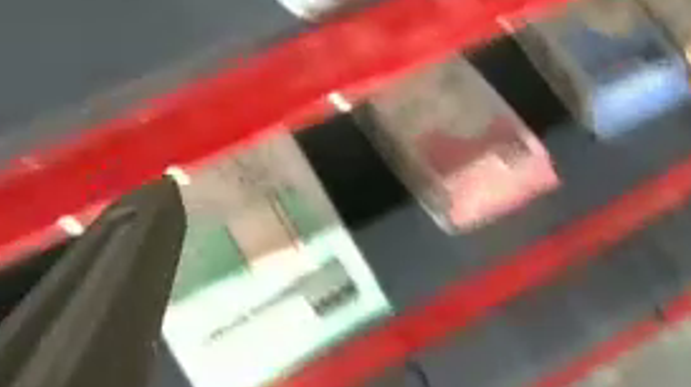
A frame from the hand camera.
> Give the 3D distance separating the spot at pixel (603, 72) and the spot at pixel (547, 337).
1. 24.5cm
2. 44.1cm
2
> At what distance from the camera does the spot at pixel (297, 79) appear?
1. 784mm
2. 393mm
2
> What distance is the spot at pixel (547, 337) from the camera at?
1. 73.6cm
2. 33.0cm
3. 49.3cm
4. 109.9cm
4
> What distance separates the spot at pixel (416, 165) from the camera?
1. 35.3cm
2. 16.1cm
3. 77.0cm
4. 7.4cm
3
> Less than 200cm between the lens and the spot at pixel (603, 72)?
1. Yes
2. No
1
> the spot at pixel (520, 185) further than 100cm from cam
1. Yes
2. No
2
